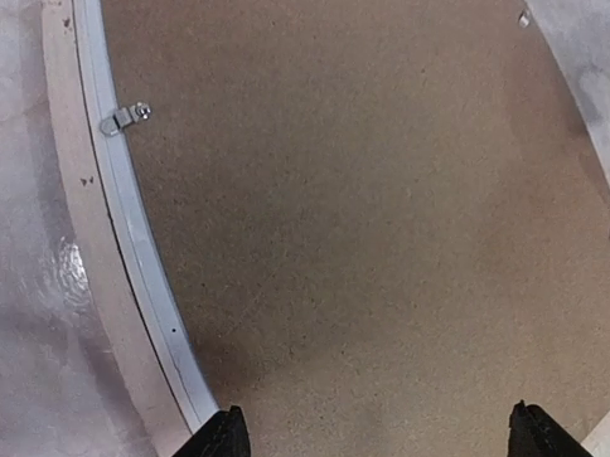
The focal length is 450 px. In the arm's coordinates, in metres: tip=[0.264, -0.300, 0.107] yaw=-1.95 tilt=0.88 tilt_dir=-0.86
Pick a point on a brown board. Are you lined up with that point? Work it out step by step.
Brown board: pixel (377, 199)
Where the gripper would land if lowered vertically: (269, 393)
Error right in the image ≈ 0.050 m
Error up in the image ≈ 0.089 m
Image right, in the arm's axes = (cos(yaw), sin(yaw)) = (cos(-1.95), sin(-1.95)) = (-0.370, -0.929)
Image up, in the arm's axes = (-sin(yaw), cos(yaw)) = (0.929, -0.370)
Move = error right × image right + error up × image up = 0.050 × (-0.370, -0.929) + 0.089 × (0.929, -0.370) = (0.064, -0.079) m
New position = tip + move = (0.264, -0.300) + (0.064, -0.079) = (0.328, -0.379) m
Length of the move = √(0.064² + (-0.079)²) = 0.102 m
Lined up (within 0.02 m)? 0.102 ≥ 0.02, so no
